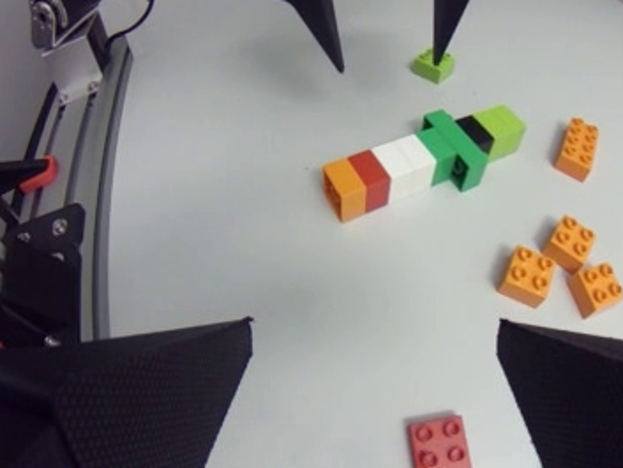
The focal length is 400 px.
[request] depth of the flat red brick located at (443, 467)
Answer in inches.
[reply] 7.5 in.
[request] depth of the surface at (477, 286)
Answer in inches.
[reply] 10.1 in.
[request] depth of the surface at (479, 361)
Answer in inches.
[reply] 9.0 in.
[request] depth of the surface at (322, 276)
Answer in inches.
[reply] 10.7 in.
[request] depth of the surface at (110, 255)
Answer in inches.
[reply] 11.7 in.
